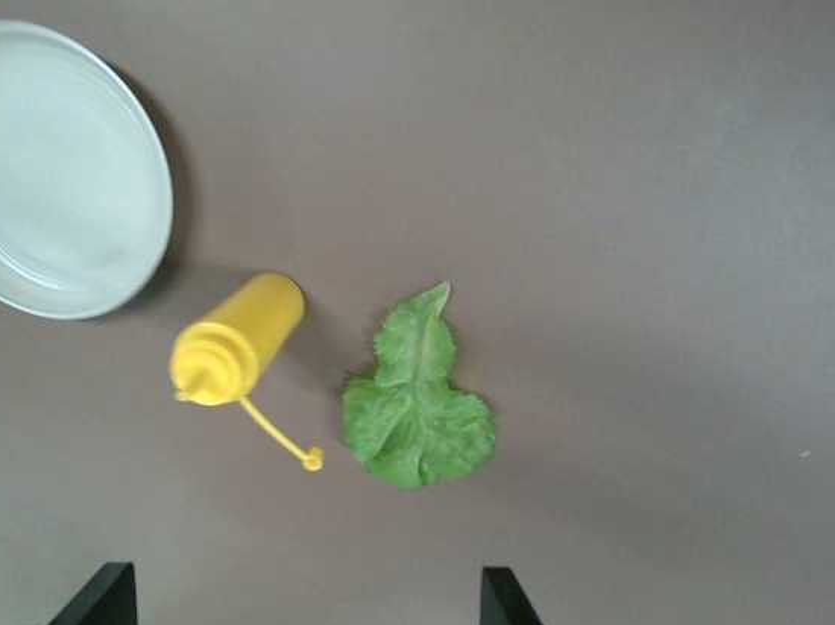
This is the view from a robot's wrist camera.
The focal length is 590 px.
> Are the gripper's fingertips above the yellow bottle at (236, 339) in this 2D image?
No.
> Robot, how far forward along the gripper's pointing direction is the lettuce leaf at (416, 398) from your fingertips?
Something like 0.282 m.
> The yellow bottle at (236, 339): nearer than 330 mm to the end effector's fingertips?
yes
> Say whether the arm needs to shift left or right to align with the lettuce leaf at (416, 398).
Right, judging by the image.
